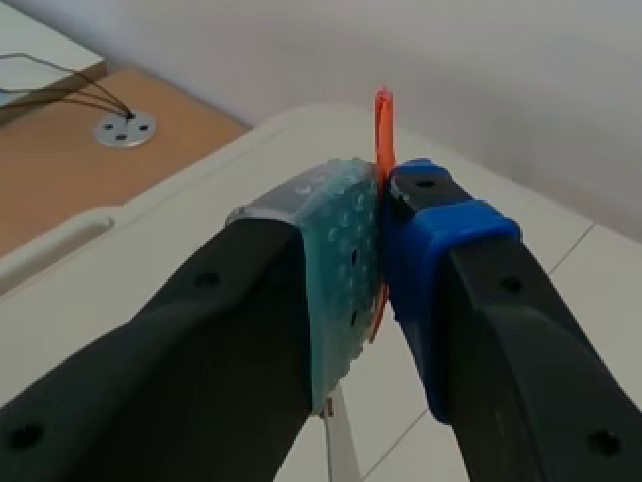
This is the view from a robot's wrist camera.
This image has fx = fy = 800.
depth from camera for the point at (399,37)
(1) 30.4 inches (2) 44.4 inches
1
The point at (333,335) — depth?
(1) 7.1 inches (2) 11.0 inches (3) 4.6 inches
3
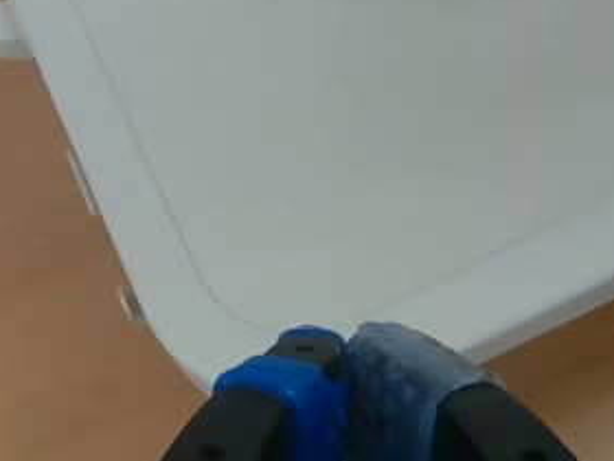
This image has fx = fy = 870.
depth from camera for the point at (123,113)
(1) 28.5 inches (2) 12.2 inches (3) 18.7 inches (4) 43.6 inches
2
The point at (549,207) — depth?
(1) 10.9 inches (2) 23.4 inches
1
